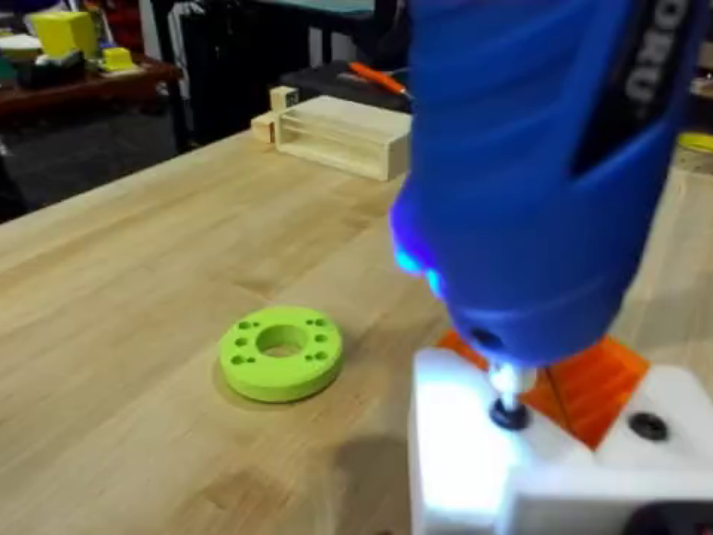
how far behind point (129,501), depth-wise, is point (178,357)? 9.9 centimeters
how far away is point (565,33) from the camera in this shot 8.6 centimeters
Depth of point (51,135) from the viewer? 323.6 centimeters
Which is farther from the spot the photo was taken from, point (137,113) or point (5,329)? Point (137,113)
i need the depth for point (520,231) 10.0 centimeters
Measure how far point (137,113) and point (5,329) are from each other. 351.7 centimeters
